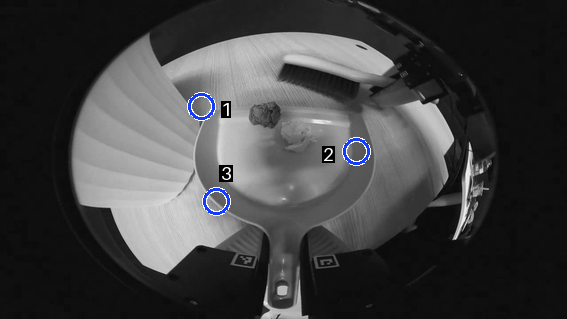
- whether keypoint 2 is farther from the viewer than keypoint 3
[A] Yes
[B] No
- [A] Yes
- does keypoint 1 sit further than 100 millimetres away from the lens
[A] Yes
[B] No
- [A] Yes
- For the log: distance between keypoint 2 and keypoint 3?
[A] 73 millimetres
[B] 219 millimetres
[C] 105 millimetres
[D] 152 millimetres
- [D] 152 millimetres
